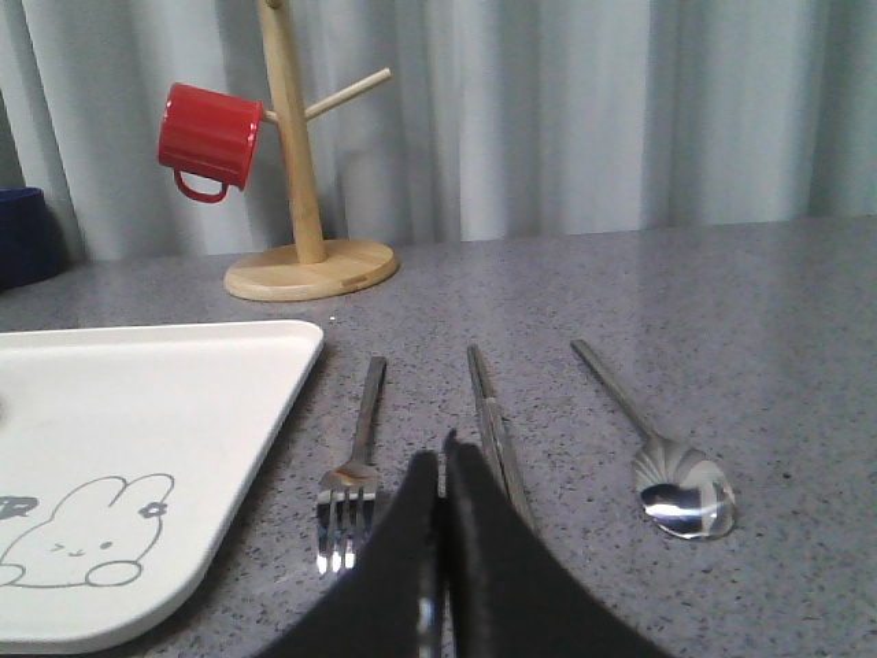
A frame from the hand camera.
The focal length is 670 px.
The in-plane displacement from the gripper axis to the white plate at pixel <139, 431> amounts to 15.8 centimeters left and 11.0 centimeters down.
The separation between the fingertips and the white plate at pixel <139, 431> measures 28.5 centimeters.
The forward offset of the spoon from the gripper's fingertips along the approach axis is 12.8 centimeters.
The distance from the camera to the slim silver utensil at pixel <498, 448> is 31.3 centimeters.
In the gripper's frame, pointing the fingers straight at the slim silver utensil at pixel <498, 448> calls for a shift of 2.5 centimeters right and 9.8 centimeters down.
